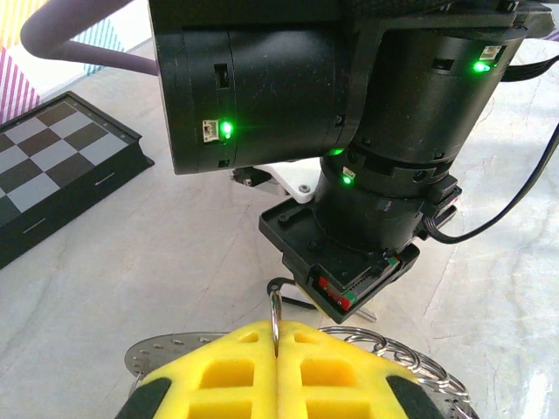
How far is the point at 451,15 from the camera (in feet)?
0.324

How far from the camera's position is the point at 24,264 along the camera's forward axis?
1.087 ft

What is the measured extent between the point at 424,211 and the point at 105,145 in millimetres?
345

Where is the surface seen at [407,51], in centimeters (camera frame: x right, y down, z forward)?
(4.1, -4.9, 10.5)

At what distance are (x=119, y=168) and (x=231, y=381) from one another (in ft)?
1.154

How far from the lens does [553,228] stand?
0.295 m

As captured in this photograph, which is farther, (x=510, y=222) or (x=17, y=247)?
(x=17, y=247)

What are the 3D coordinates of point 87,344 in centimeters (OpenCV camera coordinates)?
(-15.0, 10.7, 27.2)

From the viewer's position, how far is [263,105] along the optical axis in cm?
9.5

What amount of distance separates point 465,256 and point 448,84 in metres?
0.223

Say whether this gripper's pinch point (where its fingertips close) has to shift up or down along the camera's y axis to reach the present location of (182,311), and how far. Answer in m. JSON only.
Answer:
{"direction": "down", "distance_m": 0.048}

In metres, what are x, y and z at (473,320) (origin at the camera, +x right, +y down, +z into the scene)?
(0.148, 0.082, 0.252)

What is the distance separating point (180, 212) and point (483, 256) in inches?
11.16

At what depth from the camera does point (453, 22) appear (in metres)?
0.100

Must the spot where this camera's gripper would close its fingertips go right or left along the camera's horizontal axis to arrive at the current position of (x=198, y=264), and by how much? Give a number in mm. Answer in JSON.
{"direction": "left", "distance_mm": 69}

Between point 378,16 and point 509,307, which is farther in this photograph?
point 509,307

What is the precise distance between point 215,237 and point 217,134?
241 millimetres

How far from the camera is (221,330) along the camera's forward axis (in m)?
0.268

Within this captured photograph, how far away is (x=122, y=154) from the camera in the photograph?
0.371 metres

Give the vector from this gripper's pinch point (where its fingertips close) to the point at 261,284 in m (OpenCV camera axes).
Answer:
(-0.012, 0.027, 0.198)

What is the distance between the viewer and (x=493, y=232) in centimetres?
29.9

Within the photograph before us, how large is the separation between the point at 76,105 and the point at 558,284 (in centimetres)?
54.4

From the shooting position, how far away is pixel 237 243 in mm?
321

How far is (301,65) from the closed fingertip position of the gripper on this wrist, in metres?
0.075

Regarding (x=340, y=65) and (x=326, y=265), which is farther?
(x=326, y=265)

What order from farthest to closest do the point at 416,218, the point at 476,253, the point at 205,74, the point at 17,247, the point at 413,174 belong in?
the point at 17,247 → the point at 476,253 → the point at 416,218 → the point at 413,174 → the point at 205,74

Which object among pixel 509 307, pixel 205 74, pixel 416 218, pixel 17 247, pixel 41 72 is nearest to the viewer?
pixel 205 74
